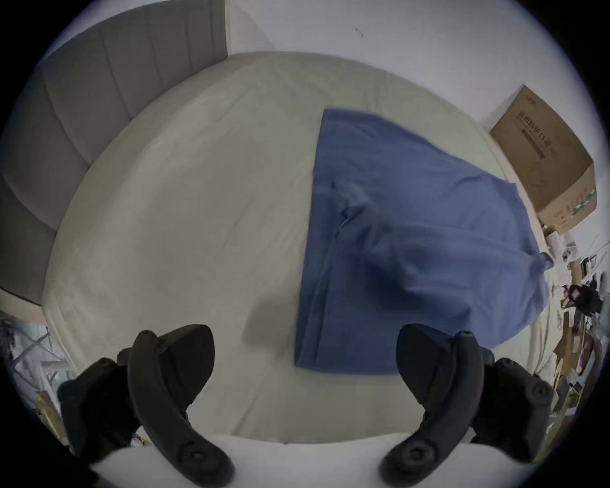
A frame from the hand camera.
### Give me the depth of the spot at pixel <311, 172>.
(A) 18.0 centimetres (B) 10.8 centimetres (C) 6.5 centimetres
A

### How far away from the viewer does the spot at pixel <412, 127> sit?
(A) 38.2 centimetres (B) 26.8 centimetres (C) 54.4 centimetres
B

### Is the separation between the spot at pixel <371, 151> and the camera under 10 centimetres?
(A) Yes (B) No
B

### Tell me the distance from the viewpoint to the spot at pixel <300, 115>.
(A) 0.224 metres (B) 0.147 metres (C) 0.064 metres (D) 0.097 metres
A

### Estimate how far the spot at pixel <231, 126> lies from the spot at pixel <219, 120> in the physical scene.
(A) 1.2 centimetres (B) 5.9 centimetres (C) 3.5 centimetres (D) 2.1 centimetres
C

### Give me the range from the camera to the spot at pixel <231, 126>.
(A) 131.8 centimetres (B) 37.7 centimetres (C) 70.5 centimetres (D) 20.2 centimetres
D

